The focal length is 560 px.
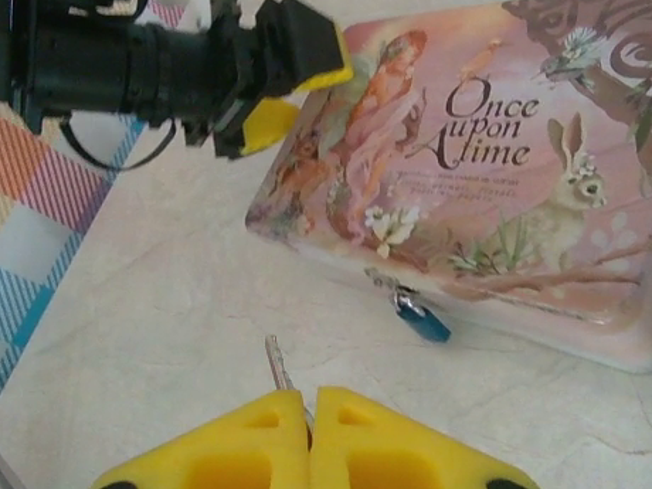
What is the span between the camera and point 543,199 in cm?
25.7

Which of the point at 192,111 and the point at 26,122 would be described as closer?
the point at 26,122

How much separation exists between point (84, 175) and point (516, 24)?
25.87 inches

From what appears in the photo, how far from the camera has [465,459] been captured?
0.232 feet

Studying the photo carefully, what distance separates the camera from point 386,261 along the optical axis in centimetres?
29.6

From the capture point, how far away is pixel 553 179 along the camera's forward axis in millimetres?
258

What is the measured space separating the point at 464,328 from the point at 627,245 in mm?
136

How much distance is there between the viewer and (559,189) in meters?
0.254

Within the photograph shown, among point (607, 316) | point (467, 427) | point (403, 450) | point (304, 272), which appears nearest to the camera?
point (403, 450)

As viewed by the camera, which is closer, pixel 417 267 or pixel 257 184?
pixel 417 267

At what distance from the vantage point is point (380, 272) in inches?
11.78

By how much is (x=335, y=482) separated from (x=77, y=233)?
0.809 m

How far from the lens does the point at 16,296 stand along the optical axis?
2.430 ft

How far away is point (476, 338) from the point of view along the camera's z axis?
0.340 meters

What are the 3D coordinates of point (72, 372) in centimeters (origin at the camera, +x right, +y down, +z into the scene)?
(-27.1, 13.7, 59.2)

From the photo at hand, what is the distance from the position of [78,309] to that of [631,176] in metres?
0.592

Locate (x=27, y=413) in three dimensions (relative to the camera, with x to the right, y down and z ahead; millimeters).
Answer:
(-331, 187, 611)

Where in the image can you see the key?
[277, 360]
